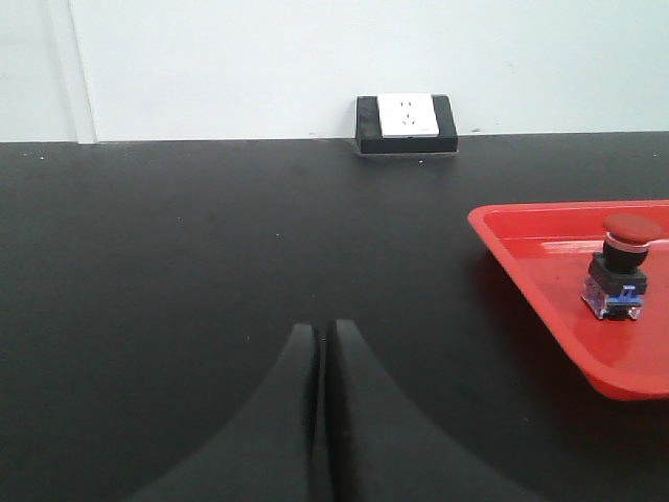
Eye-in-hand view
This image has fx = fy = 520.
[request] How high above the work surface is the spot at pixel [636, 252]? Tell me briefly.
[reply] Its height is 62 mm.
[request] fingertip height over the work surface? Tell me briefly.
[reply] The drop is 163 mm.
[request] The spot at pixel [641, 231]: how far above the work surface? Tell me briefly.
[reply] Its height is 76 mm.
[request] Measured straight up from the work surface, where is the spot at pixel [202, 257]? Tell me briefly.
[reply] Its height is 0 mm.
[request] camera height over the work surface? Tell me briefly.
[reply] It's 243 mm up.
